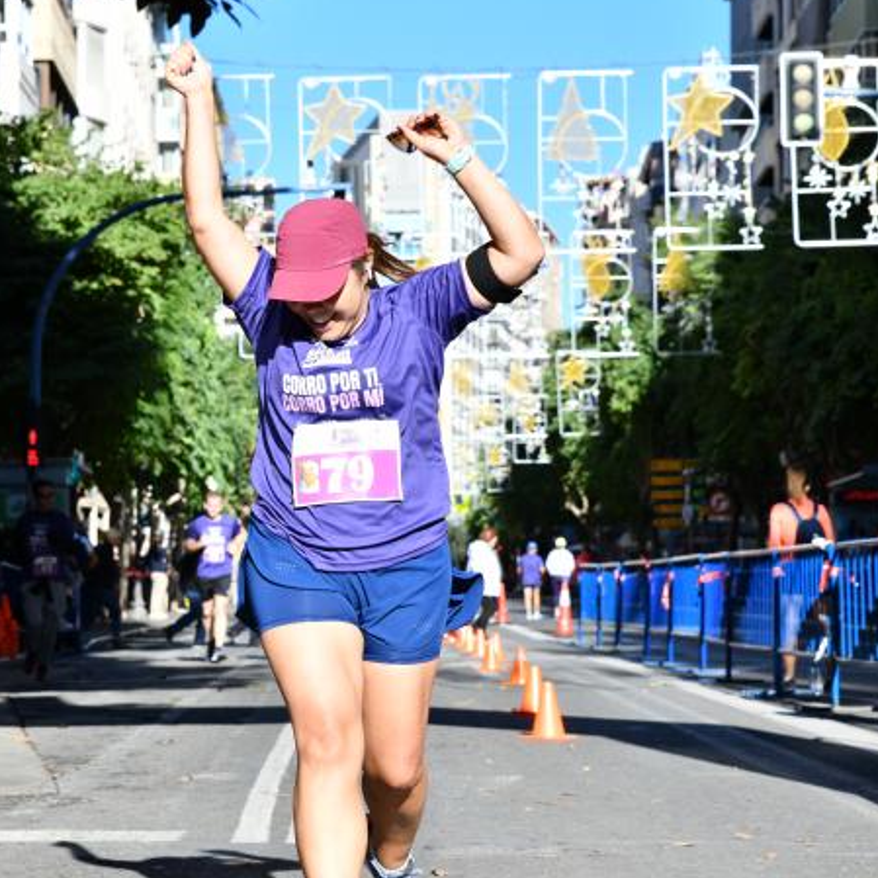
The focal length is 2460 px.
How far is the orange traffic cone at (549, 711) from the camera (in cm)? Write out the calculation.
Edge pixels: (547, 681), (547, 740)
Actual size ≈ 33.1 cm
Apparent size = 740 − 681 = 59 px
Depth = focal length × actual size ÷ apparent size = 2460 × 33.1 ÷ 59 = 1380.1 cm
